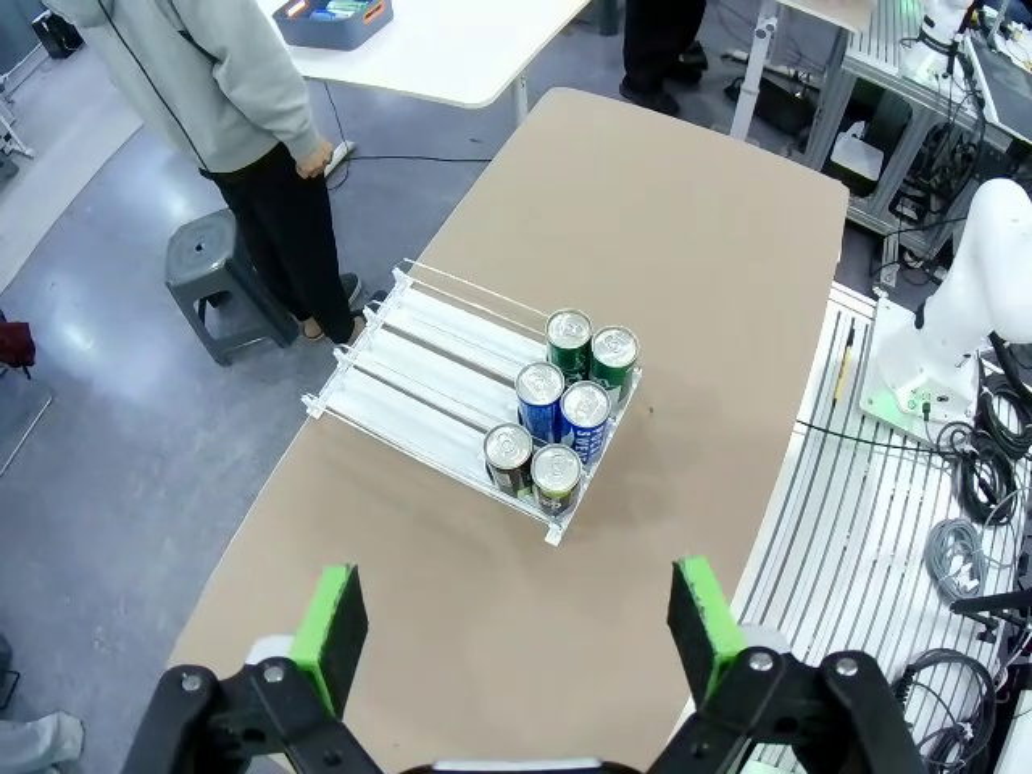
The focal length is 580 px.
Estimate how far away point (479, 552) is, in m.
0.673
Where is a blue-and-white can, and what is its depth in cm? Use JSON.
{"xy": [586, 402], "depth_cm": 59.3}
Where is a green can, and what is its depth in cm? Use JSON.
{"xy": [568, 331], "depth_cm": 62.8}
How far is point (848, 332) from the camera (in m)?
0.925
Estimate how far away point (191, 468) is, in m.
1.698
